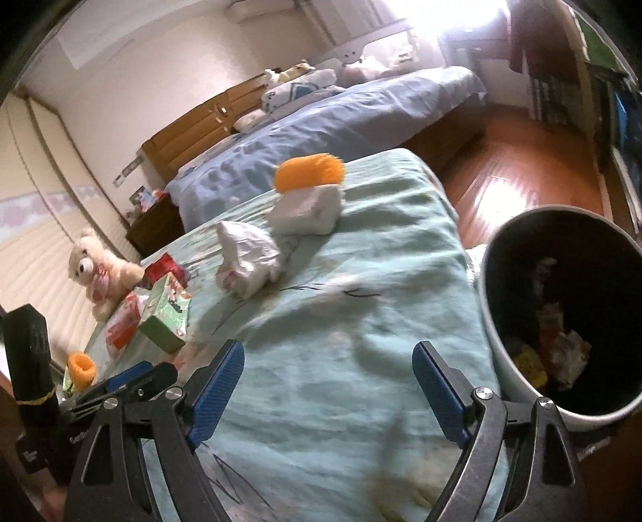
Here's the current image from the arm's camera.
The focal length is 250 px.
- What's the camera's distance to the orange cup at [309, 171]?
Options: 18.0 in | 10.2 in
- 10.2 in
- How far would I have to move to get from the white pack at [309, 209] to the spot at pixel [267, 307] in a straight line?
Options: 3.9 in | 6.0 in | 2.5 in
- 3.9 in
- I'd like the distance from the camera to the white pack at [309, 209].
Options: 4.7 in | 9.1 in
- 9.1 in
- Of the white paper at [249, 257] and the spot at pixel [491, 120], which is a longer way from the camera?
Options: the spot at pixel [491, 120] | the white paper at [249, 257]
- the spot at pixel [491, 120]
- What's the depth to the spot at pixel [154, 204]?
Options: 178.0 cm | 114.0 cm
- 178.0 cm
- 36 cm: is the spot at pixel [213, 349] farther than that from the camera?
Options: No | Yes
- No
